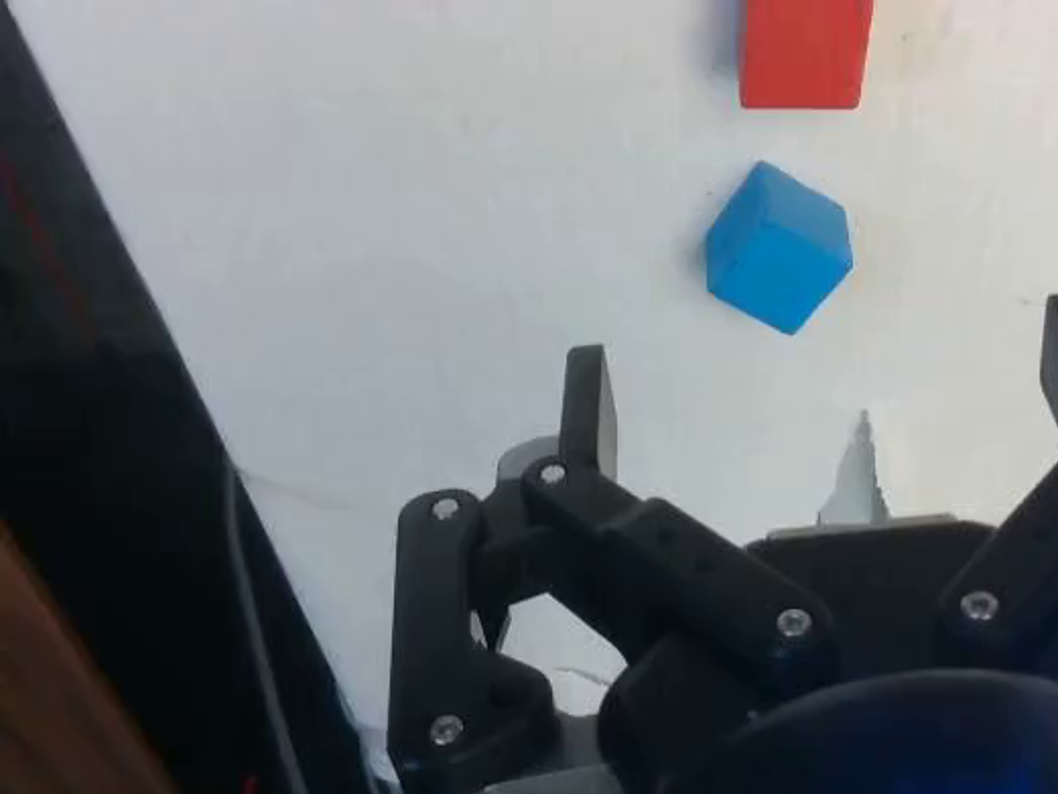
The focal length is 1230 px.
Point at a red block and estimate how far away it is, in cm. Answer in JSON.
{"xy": [805, 45], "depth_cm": 48.8}
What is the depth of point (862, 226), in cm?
60.7
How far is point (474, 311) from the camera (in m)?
0.652
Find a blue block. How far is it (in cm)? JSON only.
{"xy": [778, 252], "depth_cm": 55.9}
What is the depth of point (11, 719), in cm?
100.7
